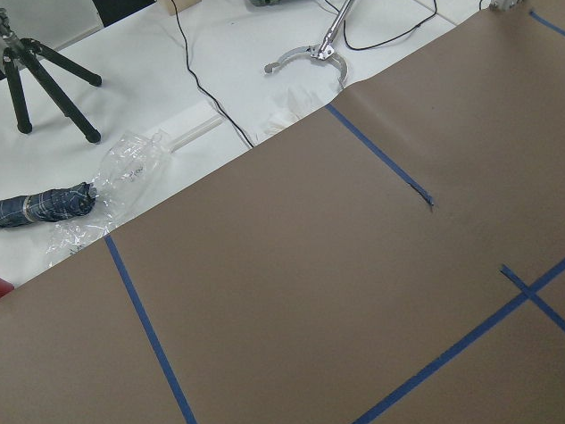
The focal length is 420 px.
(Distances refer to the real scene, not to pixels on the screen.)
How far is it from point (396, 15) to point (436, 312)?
73.2 centimetres

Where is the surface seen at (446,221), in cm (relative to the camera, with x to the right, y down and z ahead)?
(21.7, 1.3, 54.8)

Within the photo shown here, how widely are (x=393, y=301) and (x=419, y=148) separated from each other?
24.0 cm

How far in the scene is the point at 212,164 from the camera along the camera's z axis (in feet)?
2.607

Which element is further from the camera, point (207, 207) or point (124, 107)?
point (124, 107)

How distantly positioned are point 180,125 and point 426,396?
2.200ft

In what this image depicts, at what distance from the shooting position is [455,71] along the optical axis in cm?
68.4

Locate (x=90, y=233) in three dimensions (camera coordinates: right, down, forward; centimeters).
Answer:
(-33.8, 3.8, 73.1)

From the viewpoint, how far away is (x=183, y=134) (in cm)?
84.5

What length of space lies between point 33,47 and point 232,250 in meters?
0.608

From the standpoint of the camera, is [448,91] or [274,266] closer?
[274,266]

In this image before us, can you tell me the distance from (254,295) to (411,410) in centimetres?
22.2

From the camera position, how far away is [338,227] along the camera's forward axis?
0.567 meters

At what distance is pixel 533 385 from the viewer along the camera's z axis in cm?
43.6

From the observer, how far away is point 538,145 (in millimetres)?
588

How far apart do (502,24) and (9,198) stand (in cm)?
97.7

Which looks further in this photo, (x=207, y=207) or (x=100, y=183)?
(x=100, y=183)

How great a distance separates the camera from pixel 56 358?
52.9 cm

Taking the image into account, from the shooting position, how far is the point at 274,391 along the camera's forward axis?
1.545 feet

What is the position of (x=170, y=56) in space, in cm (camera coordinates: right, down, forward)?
(-26.6, -36.7, 98.3)

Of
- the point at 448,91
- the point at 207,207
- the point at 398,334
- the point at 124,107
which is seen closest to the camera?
the point at 398,334

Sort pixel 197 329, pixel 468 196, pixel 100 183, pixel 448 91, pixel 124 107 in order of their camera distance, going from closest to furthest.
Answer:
pixel 197 329, pixel 468 196, pixel 448 91, pixel 100 183, pixel 124 107

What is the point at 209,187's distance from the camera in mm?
633
